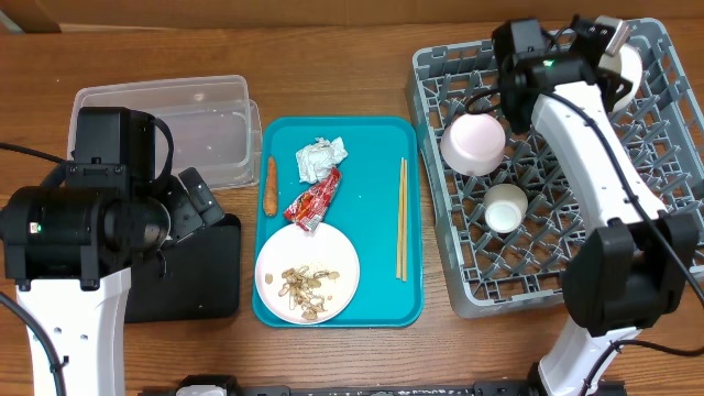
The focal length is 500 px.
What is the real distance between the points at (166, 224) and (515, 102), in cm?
42.0
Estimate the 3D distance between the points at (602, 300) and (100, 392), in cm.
43.4
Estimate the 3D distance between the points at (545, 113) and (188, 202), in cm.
40.0
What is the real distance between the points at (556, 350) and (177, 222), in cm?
48.8
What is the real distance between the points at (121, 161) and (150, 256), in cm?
14.8
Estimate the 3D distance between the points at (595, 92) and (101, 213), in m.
0.496
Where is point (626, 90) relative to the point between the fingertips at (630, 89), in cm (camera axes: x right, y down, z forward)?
-1.1, 0.4, -0.9
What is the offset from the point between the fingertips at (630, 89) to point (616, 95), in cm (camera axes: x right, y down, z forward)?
-2.3, 0.9, -0.4
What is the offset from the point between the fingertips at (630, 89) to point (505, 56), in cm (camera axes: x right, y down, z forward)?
-20.1, -2.9, -6.7
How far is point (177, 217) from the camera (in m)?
0.531
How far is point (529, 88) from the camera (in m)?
0.574
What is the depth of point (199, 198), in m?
0.555
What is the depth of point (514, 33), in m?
0.632
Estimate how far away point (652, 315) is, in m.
0.495
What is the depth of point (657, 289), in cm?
48.5
